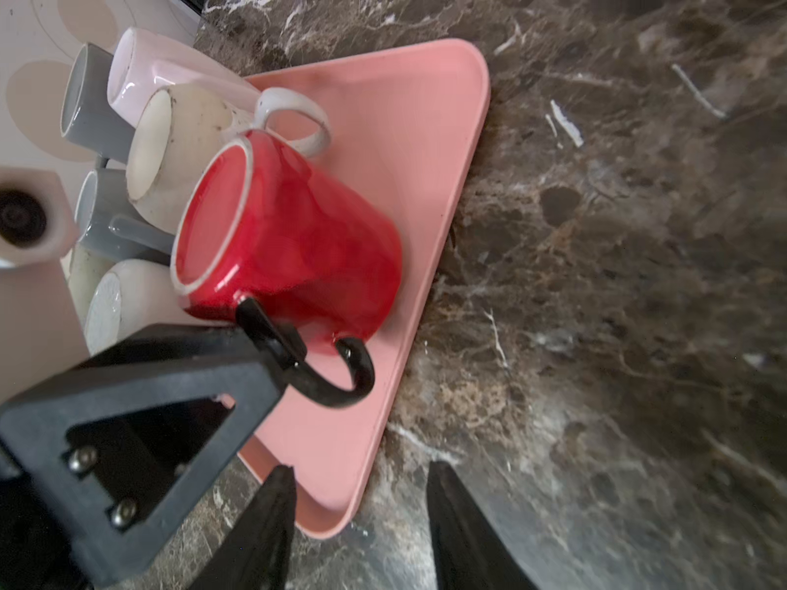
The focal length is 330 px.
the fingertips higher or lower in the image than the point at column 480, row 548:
higher
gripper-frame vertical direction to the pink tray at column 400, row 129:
up
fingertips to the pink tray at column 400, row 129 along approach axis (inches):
6.3
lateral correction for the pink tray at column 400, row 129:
right
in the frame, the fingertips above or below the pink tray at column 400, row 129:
below
